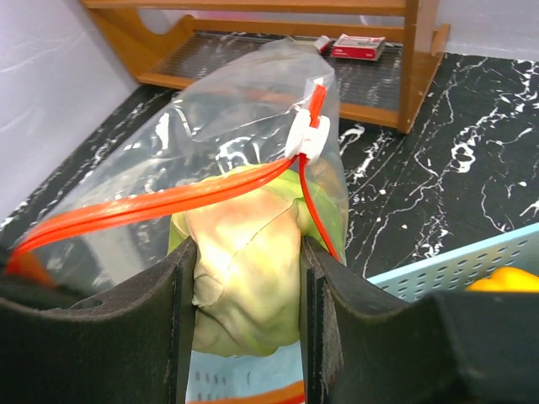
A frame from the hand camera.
From the jaws, how far left or right is the yellow pepper? In cm, please. Positive means right.
+18.1
Need depth of the yellow pepper from the camera. In cm, please.
23.7
